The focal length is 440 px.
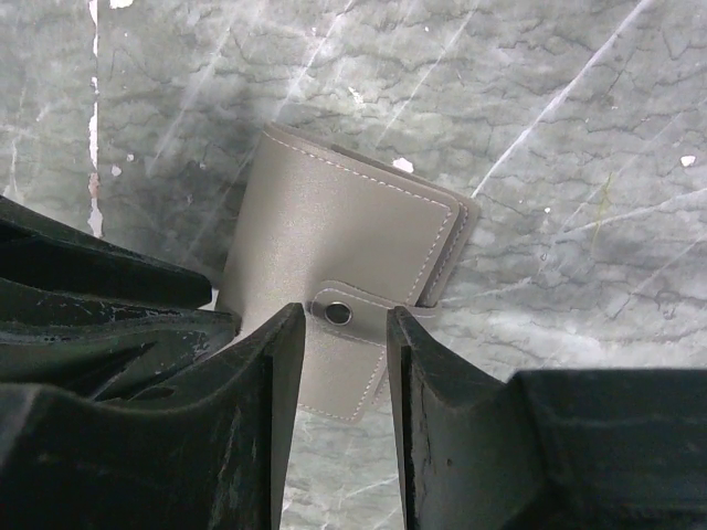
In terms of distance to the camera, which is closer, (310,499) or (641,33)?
(641,33)

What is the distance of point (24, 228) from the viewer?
11.6 centimetres

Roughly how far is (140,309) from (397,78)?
110 mm

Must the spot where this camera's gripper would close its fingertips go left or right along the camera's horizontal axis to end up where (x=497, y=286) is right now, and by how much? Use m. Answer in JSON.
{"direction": "right", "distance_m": 0.057}

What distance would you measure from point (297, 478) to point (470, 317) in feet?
0.41

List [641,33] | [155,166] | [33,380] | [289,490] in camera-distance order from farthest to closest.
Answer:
[289,490] → [155,166] → [641,33] → [33,380]

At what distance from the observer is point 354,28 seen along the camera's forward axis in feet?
0.47

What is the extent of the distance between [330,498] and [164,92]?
204mm

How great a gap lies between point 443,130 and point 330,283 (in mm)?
67

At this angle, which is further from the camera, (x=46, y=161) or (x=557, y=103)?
(x=46, y=161)

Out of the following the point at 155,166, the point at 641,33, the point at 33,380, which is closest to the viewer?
the point at 33,380

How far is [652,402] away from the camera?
0.03m

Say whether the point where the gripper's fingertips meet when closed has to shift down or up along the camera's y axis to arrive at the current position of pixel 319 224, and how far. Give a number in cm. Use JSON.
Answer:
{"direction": "up", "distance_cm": 3.0}

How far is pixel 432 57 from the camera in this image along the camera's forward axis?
5.67 inches

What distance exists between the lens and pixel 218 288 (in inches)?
7.27

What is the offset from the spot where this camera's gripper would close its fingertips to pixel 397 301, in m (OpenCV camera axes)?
(0.016, -0.002, 0.007)

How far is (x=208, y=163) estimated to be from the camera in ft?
0.54

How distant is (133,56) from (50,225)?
0.07 metres

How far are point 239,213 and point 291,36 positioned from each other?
6.3cm

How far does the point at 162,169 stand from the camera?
167 millimetres

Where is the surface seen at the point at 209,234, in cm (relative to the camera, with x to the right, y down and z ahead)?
(-6.2, -1.1, 17.5)

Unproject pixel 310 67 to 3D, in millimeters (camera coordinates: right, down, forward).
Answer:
(-18, -67, 149)

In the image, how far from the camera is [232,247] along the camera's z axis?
162 mm

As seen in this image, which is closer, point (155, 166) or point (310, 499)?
point (155, 166)

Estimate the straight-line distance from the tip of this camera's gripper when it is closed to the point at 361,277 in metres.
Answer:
0.01

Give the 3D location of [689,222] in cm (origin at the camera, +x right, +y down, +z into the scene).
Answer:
(11.9, -1.4, 15.6)

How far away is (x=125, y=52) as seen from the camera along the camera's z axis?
0.15 m
